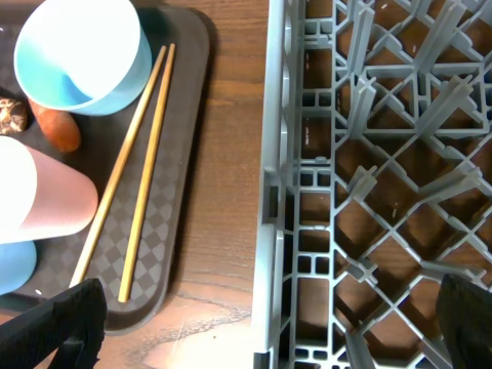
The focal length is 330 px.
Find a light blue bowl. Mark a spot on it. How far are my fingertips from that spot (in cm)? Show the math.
Where the fingertips would meet: at (267, 305), depth ≈ 9.5 cm
Light blue bowl: at (83, 50), depth ≈ 32.4 cm
Forward = object depth - fingertip depth = 32.4 - 9.5 = 22.9 cm
Right of the fingertips ≈ -18.2 cm
Down from the fingertips ≈ -16.5 cm
Straight-line distance = sqrt(forward^2 + right^2 + down^2) = sqrt(22.9^2 + (-18.2)^2 + (-16.5)^2) = 33.6 cm
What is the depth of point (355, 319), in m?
0.255
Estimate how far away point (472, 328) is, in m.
0.079
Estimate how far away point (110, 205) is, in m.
0.301
